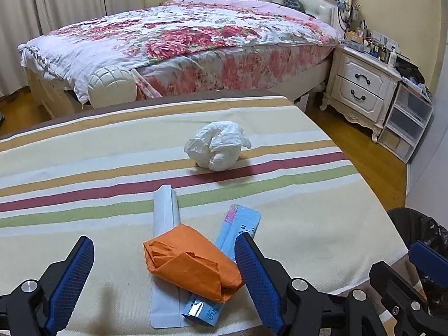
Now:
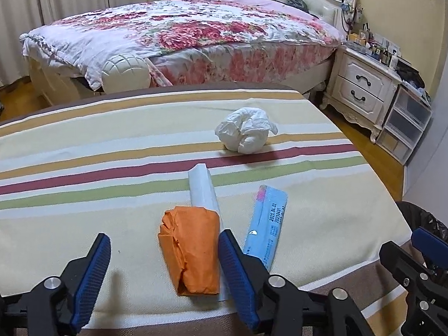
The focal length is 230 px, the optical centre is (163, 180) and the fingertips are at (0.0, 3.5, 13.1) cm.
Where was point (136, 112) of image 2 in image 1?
[112, 130]
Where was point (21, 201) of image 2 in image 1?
[3, 220]
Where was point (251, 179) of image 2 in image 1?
[221, 199]
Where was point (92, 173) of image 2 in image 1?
[66, 194]
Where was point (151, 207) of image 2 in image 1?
[120, 228]
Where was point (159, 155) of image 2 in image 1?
[129, 175]
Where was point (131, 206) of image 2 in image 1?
[99, 227]
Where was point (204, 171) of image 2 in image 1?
[169, 192]
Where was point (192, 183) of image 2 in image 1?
[156, 204]
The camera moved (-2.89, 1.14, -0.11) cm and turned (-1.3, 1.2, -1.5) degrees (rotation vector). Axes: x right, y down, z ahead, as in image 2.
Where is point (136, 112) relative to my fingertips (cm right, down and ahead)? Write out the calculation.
Match in image 1: (112, 130)
Lens distortion: small
With the camera's turn undone = (112, 130) rotated by (1.3, -1.2, 1.5) degrees = (108, 123)
Parallax in x = 108 - 136 = -28 px
Pixels from centre = 108 - 163 = -55 px
Depth = (focal length × move right - pixels from centre × move ahead) / parallax = (230 × (-2.89) - (-55) × (-0.11)) / (-28) = (-664.7 - 6.05) / (-28) = -670.75 / (-28) = 24.0 cm
Right of the camera ≈ -3.0 cm
Down from the camera ≈ -7.4 cm
Offset = (right, down, depth) - fingertips = (-3.0, -7.4, 24.0) - (0.0, 3.5, 13.1) = (-3.0, -10.9, 10.9) cm
If I closed now, would that point be between the fingertips? no
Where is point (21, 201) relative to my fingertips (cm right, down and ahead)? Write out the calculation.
Match in image 1: (3, 220)
Lens distortion: too large to triangulate
Depth ≈ 16.8 cm
Right of the camera ≈ -12.2 cm
Down from the camera ≈ 1.7 cm
Offset = (right, down, depth) - fingertips = (-12.2, 1.7, 16.8) - (0.0, 3.5, 13.1) = (-12.2, -1.8, 3.7) cm
If I closed now, would that point be between the fingertips? no
